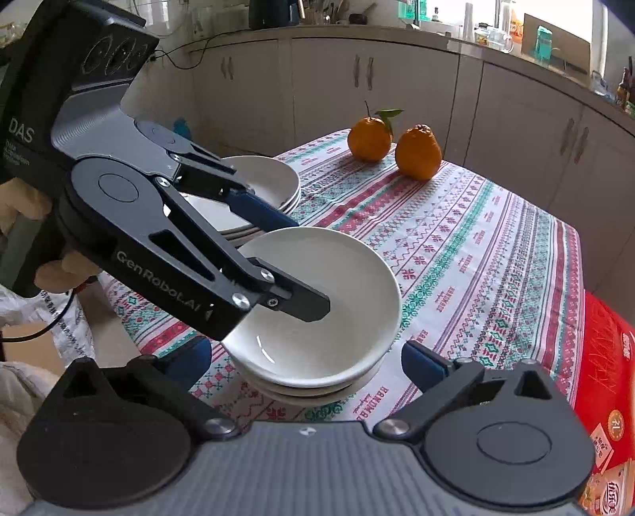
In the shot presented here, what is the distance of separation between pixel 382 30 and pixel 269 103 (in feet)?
2.36

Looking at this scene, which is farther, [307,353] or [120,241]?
[307,353]

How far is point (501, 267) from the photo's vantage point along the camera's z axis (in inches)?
12.33

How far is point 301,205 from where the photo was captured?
0.40 metres

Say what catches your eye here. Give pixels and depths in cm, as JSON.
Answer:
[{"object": "desk", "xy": [476, 254], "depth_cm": 33.1}]

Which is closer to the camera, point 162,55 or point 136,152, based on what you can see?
point 136,152

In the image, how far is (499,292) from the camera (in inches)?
11.26

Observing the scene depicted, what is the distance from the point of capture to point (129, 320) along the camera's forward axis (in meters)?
0.26

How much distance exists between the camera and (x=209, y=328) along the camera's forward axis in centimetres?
9.6

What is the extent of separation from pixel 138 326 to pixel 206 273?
21.3 centimetres

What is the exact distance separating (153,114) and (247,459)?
6.280ft

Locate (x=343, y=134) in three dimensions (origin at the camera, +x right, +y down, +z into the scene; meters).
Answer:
(0.077, -0.300, 0.593)

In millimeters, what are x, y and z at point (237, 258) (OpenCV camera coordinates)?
(-28, -6, 115)

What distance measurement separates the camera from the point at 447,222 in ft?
1.24

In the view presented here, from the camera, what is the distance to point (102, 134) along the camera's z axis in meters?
0.10

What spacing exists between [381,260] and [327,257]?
0.04 meters

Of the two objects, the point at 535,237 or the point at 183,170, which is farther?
the point at 535,237

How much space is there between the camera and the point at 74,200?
7.0 centimetres
